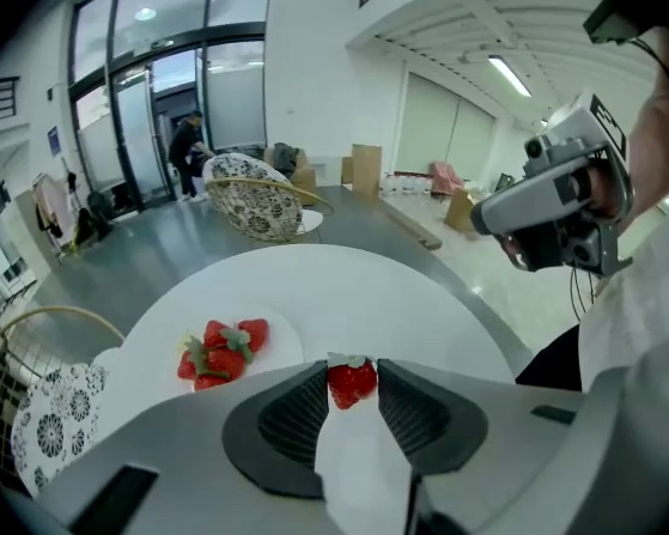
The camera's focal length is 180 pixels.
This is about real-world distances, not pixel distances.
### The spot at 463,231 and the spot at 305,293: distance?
About 3.33 m.

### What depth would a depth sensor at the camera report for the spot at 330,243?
About 1.59 m.

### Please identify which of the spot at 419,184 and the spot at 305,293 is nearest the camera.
The spot at 305,293.

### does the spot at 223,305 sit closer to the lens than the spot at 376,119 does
Yes.

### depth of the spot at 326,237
About 1.68 m.

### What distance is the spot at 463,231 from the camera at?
About 2.63 m.

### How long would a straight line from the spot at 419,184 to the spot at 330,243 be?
About 3.22 m.

